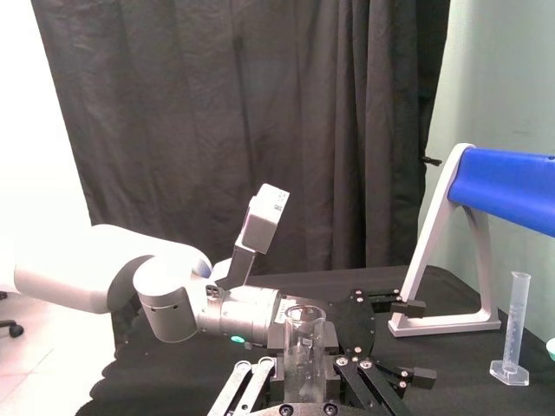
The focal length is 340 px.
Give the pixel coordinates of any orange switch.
Not in the image.
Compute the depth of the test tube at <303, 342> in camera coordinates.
~5.7 inches.
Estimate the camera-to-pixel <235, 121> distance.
~45.1 inches.
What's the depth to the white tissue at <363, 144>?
No white tissue visible.
